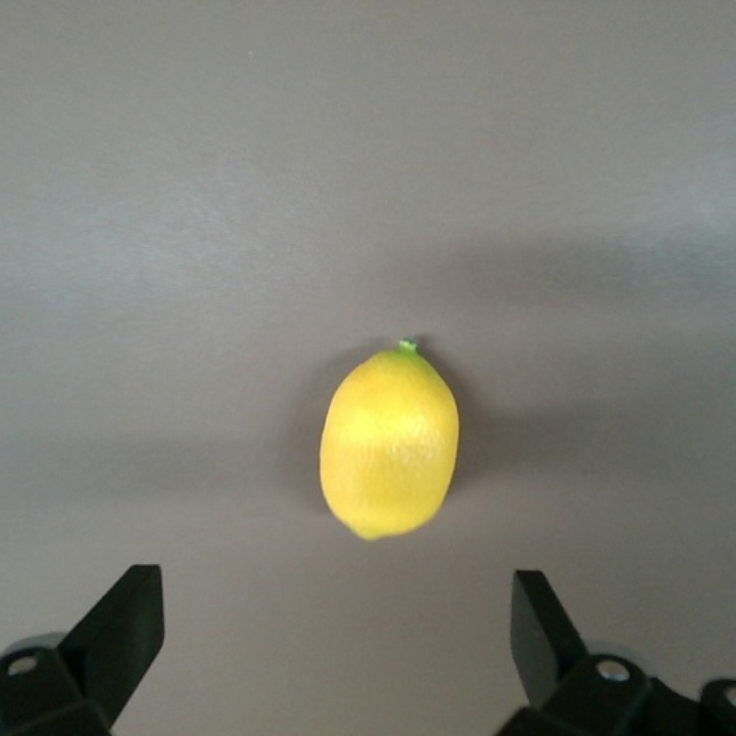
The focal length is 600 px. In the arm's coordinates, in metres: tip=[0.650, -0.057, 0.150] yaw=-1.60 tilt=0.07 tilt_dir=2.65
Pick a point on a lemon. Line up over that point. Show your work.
Lemon: pixel (388, 443)
Spot straight below the gripper: (359, 485)
Offset right in the picture ≈ 0.012 m
Offset up in the picture ≈ 0.018 m
Picture right, in the arm's axes = (cos(yaw), sin(yaw)) = (cos(-1.60), sin(-1.60)) = (-0.029, -1.000)
Picture up, in the arm's axes = (-sin(yaw), cos(yaw)) = (1.000, -0.029)
Move = offset right * picture right + offset up * picture up = 0.012 * (-0.029, -1.000) + 0.018 * (1.000, -0.029) = (0.018, -0.013) m
Target = tip + move = (0.650, -0.057) + (0.018, -0.013) = (0.668, -0.070) m
Length of the move = sqrt(0.018^2 + (-0.013)^2) = 0.022 m
Lined up already (within 0.02 m)? 0.022 >= 0.02, so no
